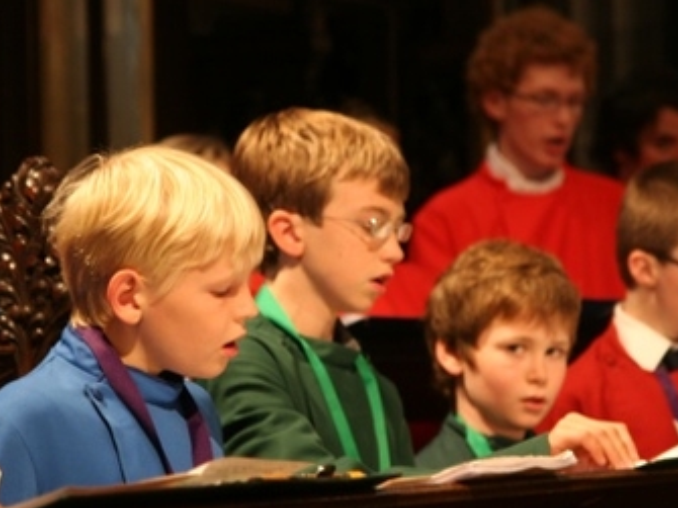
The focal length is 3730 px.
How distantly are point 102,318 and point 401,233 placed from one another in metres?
1.37

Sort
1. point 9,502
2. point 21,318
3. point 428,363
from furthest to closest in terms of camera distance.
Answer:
1. point 428,363
2. point 21,318
3. point 9,502

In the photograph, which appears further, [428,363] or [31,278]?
[428,363]

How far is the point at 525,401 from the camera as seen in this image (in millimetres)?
7239

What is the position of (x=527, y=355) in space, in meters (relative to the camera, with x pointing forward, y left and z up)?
(7.26, -0.37, -0.20)

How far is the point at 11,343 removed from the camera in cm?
647

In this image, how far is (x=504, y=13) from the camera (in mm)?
13317

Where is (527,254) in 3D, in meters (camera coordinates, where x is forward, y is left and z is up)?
(7.44, -0.38, 0.00)

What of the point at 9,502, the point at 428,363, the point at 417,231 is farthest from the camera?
the point at 417,231

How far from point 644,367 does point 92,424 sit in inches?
109

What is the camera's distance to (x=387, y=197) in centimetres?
711

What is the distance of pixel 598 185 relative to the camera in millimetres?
10790

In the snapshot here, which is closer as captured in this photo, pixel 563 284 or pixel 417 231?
pixel 563 284

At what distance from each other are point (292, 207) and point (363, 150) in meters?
0.20

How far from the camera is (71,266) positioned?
590 centimetres

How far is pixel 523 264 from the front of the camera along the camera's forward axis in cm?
732

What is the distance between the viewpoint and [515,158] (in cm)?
1065

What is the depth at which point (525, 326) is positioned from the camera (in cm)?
723

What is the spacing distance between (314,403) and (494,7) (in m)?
6.53

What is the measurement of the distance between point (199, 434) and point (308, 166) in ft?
3.95

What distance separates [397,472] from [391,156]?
167cm

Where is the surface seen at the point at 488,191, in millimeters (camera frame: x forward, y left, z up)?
(10562, -424, 178)

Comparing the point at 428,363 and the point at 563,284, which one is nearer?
the point at 563,284
